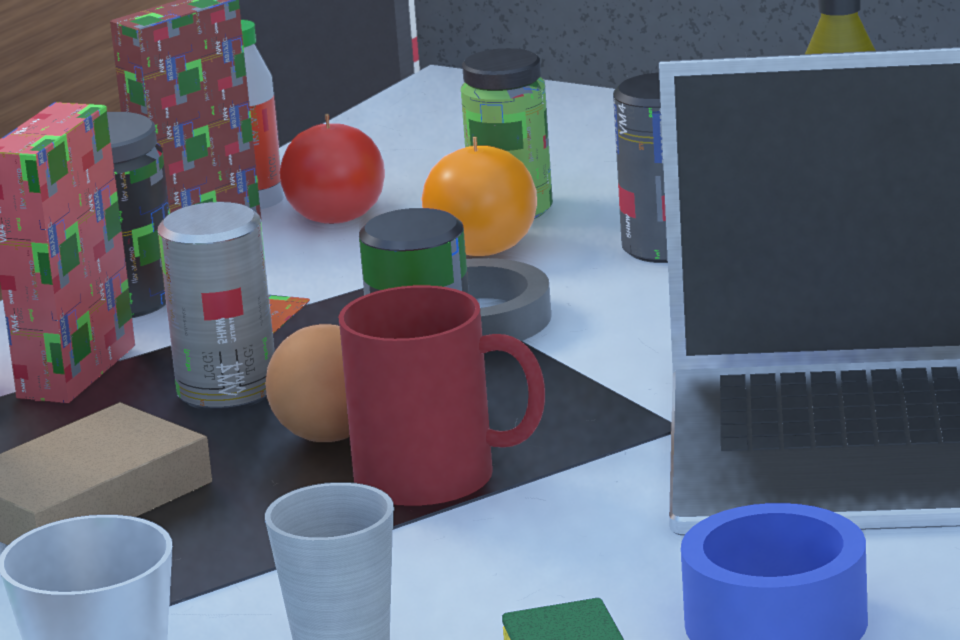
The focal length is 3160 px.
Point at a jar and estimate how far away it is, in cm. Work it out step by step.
Position in the image: (509, 111)
Endpoints: (464, 137), (547, 131)
Size in pixels = √((547 - 464)² + (137 - 131)²) = 83 px
Physical size ≈ 6.0 cm
Depth = focal length × physical size / size in pixels = 3160 × 6.0 / 83 = 228.4 cm
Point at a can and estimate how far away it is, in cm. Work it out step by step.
Position in the image: (217, 304)
Endpoints: (206, 203), (229, 409)
Size in pixels = √((229 - 206)² + (409 - 203)²) = 207 px
Physical size ≈ 13.4 cm
Depth = focal length × physical size / size in pixels = 3160 × 13.4 / 207 = 204.6 cm
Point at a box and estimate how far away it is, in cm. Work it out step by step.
Position in the image: (62, 253)
Endpoints: (43, 110), (77, 395)
Size in pixels = √((77 - 43)² + (395 - 110)²) = 287 px
Physical size ≈ 18.8 cm
Depth = focal length × physical size / size in pixels = 3160 × 18.8 / 287 = 207.0 cm
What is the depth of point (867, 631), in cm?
171.3
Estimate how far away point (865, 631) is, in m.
1.71
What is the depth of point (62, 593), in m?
1.63
